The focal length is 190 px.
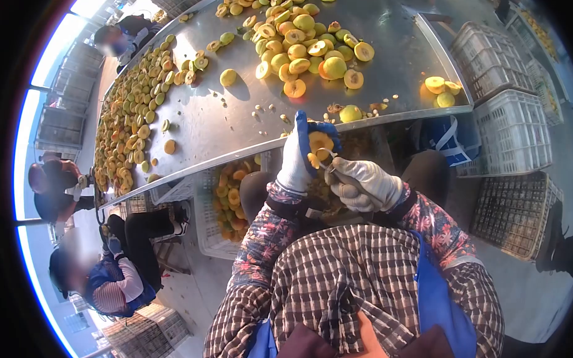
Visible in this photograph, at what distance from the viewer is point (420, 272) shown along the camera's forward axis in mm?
180

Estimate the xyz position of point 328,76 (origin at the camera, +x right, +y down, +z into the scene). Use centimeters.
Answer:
(10.8, -28.3, 46.0)

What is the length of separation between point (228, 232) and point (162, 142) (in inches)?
20.13

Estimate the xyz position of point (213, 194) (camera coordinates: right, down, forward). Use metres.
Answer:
(-0.362, 0.073, 0.895)

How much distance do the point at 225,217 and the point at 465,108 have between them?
1.028 meters

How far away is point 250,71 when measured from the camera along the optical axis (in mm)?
574

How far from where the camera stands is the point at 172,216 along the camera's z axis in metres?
1.115

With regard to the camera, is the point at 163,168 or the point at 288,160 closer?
the point at 288,160

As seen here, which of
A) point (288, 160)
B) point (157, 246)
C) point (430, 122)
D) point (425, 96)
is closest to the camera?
point (288, 160)

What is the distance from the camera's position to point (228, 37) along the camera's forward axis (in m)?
0.596

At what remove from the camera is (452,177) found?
2.256 ft

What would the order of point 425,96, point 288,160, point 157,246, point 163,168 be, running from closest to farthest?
1. point 288,160
2. point 425,96
3. point 163,168
4. point 157,246

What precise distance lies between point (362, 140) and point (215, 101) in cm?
58.0

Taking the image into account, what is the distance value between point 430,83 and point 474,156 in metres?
0.378

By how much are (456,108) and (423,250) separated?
1.408ft

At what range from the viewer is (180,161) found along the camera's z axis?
2.116 feet

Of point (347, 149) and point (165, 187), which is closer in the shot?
point (347, 149)

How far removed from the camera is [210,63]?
634mm

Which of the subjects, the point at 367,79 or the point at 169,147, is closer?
the point at 367,79

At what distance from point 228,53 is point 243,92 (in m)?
0.242

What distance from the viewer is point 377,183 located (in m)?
0.280

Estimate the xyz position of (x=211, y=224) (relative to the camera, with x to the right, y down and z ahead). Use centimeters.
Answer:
(-36.7, 21.9, 86.0)

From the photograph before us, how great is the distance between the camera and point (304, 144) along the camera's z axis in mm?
326
